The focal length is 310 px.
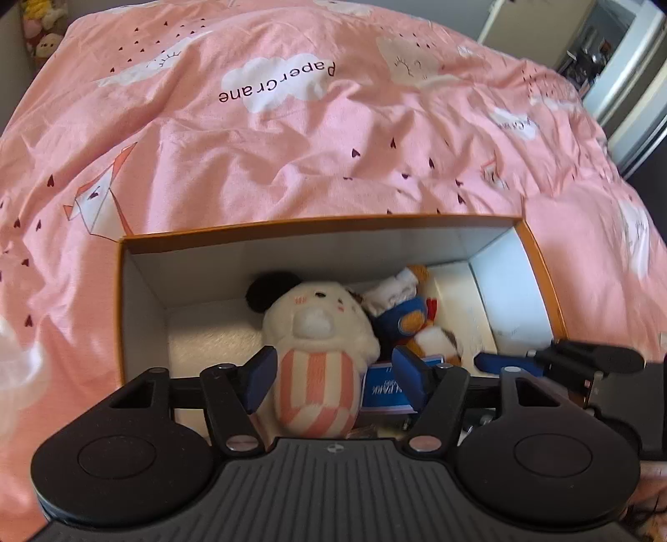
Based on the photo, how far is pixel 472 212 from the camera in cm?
33.4

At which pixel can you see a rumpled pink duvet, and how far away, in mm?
(291, 138), 357 mm

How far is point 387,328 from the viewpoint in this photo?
0.226m

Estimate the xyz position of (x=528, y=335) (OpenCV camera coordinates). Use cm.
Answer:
(16.9, 5.4, 23.3)

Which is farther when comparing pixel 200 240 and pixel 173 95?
pixel 173 95

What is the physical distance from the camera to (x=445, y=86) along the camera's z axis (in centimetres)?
52.2

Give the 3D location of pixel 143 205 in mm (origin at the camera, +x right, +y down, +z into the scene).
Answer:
(-193, -69, 264)

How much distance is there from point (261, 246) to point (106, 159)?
27.3 centimetres

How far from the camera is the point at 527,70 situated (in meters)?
0.660

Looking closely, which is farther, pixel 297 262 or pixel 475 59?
pixel 475 59

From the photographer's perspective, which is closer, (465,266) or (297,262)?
(297,262)

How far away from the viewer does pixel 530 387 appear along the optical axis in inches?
3.05

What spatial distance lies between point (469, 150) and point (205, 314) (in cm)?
41.6

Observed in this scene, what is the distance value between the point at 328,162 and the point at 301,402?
261mm

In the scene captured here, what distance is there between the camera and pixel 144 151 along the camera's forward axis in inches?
11.50

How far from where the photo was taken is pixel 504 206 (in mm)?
350

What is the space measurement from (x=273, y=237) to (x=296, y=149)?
0.718ft

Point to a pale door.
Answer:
(537,25)

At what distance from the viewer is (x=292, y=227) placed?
0.168 meters
